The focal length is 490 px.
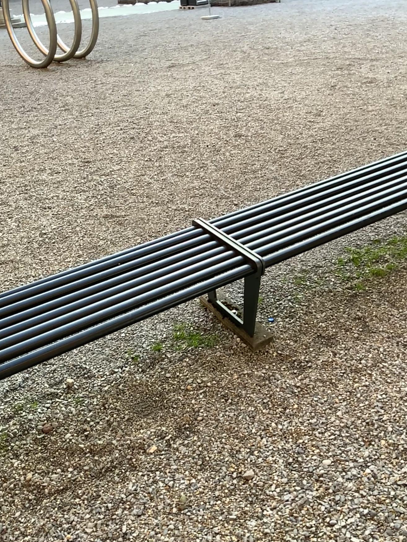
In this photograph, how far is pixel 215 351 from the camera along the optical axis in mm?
2341

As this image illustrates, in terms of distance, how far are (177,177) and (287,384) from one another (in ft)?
8.48

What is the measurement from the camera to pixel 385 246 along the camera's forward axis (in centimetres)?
293

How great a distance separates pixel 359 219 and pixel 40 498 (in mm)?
1814

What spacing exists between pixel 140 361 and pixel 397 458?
1.16m

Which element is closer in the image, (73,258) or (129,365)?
(129,365)

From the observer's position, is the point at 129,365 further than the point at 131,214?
No

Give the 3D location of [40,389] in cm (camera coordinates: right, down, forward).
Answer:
(-73, 53, 221)

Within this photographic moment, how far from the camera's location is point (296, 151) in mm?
4535

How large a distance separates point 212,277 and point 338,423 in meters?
0.76

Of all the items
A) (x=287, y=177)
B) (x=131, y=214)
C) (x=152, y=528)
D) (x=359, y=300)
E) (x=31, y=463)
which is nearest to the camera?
(x=152, y=528)

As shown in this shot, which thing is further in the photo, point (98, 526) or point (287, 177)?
point (287, 177)

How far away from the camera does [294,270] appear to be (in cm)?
287

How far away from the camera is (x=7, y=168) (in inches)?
189

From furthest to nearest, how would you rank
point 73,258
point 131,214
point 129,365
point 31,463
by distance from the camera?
point 131,214, point 73,258, point 129,365, point 31,463

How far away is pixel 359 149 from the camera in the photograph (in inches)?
174

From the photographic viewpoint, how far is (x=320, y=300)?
8.56 feet

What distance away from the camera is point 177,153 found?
4739 mm

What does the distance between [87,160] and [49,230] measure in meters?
1.43

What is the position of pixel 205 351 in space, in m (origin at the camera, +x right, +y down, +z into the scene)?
(0.01, 0.38, 2.34)

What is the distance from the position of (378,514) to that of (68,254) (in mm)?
2419

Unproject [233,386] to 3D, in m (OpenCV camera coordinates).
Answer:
(0.13, 0.50, 2.13)

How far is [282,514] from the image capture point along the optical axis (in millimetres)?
1610
